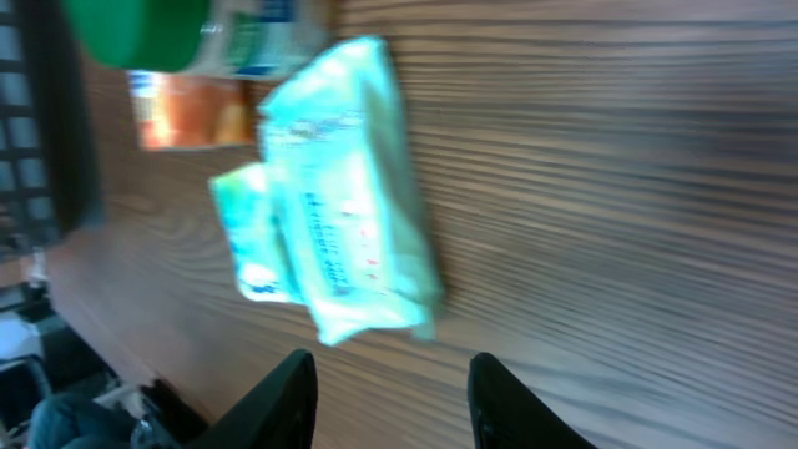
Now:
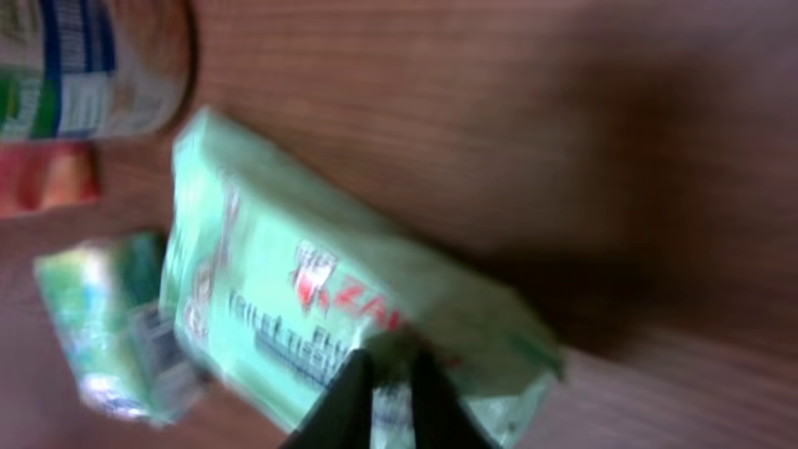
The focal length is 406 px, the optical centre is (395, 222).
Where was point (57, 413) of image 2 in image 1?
[193, 333]
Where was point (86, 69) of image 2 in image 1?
[281, 19]
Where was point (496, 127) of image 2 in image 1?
[571, 38]
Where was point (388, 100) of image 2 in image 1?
[489, 30]
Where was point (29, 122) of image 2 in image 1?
[241, 57]
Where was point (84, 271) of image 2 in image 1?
[249, 183]
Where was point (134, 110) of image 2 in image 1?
[300, 54]
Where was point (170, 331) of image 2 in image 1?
hidden
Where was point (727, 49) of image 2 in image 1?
out of view
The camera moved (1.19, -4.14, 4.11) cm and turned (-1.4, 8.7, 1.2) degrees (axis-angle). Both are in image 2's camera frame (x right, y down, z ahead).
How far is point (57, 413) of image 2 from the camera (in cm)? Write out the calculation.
Same point in image 1: (193, 333)
Lens distortion: small
With the camera's turn undone = (193, 333) rotated by (1.4, -8.7, -1.2) degrees = (114, 338)
Shift in y = 338 - 413 = -75 px
Pixels from centre = 338 - 222 = 116 px
Depth = (focal length · move down - pixels from centre · move ahead) / shift = (406 · (-4.14) - 116 · 4.11) / (-75) = (-1680.84 - 476.76) / (-75) = -2157.6 / (-75) = 28.8 cm
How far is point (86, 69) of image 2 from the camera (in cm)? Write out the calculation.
Same point in image 1: (281, 19)
Lens distortion: small
With the camera's turn undone = (281, 19) rotated by (1.4, -8.7, -1.2) degrees = (204, -3)
Shift in x = 204 - 86 = 118 px
Pixels from centre = 204 - 395 = -191 px
Depth = (focal length · move right - pixels from centre · move ahead) / shift = (406 · 1.19 - (-191) · 4.11) / 118 = (483.14 - (-785.01)) / 118 = 1268.15 / 118 = 10.7 cm
